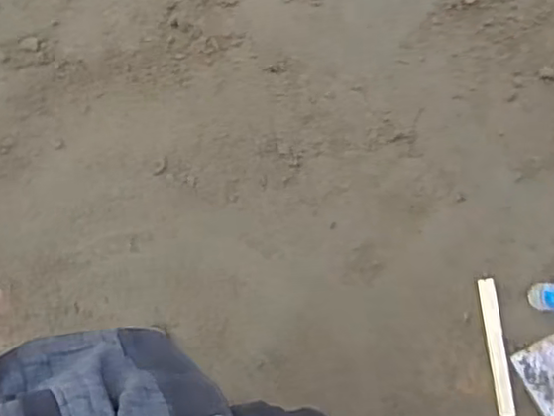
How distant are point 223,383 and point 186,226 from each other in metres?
0.374

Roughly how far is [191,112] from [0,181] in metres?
0.484

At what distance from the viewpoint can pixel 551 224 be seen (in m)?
1.681

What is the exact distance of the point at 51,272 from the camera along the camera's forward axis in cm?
139.9

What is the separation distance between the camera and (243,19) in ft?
5.139

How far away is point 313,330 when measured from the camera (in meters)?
1.498

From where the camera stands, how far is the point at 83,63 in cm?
148.0

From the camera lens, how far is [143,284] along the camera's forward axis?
1.436 metres

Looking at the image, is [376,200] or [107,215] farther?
[376,200]

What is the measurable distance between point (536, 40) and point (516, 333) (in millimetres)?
756

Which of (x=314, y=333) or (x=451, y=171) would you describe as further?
(x=451, y=171)

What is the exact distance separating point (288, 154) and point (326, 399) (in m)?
0.582

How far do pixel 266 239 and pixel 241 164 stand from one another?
0.191m

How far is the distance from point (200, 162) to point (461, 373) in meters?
0.802

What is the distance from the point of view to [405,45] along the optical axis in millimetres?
1675

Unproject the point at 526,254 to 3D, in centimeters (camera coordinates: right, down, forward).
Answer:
(60.6, 11.8, 167.4)

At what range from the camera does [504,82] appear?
5.537 feet

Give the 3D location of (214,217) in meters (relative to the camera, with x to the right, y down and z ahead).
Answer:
(-0.159, 0.024, 1.499)

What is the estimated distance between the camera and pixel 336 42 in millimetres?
1614

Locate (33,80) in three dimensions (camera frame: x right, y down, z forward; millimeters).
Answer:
(-589, -305, 1441)
